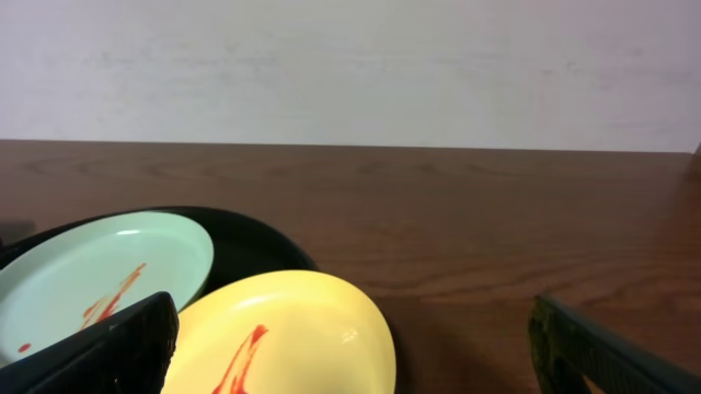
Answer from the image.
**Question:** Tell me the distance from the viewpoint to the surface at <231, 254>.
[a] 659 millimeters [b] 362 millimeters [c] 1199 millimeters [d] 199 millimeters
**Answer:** b

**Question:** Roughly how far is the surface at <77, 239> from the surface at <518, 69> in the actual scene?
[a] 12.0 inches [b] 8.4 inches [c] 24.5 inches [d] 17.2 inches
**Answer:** c

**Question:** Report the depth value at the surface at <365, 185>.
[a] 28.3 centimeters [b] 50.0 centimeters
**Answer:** b

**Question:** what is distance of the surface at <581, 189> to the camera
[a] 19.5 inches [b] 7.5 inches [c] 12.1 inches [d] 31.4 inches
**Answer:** a

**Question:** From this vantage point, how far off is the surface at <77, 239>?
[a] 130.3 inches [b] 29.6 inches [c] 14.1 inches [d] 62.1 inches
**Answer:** c

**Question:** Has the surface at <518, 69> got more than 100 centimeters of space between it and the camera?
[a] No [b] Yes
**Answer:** a

